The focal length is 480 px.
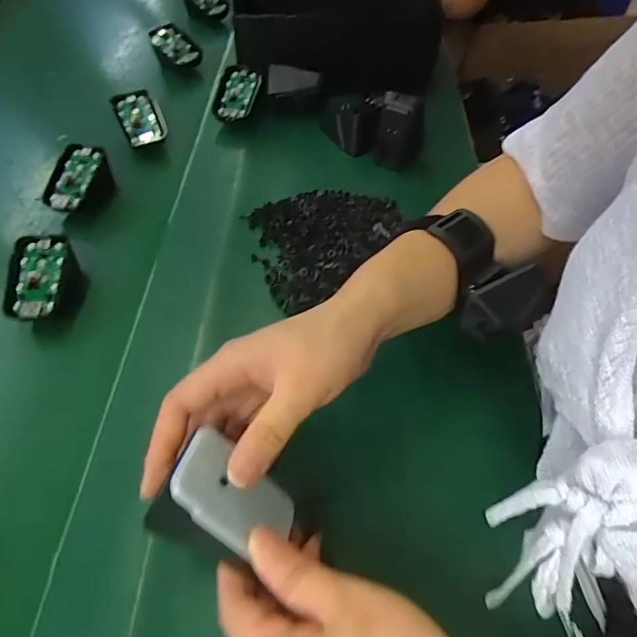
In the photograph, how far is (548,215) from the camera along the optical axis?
0.314 meters

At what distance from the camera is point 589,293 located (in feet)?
0.682

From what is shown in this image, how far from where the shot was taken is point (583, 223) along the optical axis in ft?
1.015

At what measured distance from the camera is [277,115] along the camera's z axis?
0.518m

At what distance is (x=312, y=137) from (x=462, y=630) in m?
0.467

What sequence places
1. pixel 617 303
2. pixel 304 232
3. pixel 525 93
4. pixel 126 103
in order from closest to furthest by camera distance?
pixel 617 303 < pixel 304 232 < pixel 126 103 < pixel 525 93

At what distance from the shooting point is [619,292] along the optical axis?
18.7 centimetres

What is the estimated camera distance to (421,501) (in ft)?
1.017

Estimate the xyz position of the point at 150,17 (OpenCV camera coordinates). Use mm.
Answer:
(-421, -752, 1197)

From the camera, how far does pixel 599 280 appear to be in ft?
0.664

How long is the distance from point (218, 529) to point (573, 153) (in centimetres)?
28.4

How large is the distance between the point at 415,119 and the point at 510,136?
0.432ft

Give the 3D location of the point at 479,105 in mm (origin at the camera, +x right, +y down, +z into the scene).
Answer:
(290, -384, 862)

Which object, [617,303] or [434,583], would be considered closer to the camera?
[617,303]

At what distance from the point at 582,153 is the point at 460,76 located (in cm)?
65.2

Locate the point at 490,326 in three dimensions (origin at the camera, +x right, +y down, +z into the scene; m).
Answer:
(0.104, 0.005, 0.289)

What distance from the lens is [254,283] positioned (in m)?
0.403

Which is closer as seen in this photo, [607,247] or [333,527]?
[607,247]

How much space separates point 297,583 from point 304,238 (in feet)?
0.905

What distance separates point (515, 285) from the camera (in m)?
0.305

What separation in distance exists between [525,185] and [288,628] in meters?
0.313

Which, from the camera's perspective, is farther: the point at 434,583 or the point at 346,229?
the point at 346,229

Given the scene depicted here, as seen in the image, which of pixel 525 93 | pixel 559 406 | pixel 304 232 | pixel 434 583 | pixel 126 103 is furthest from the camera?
pixel 525 93
